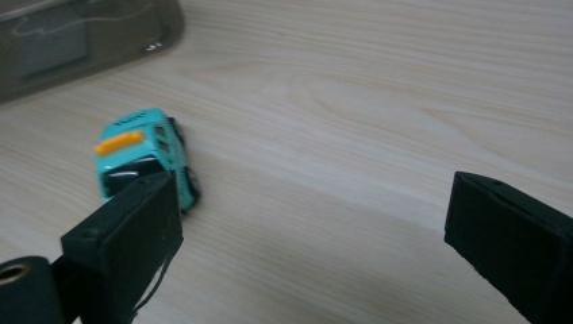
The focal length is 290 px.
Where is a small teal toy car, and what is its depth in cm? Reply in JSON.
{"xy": [139, 149], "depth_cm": 12.9}
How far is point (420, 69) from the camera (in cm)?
18.6
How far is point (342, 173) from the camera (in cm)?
15.2
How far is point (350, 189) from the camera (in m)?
0.147
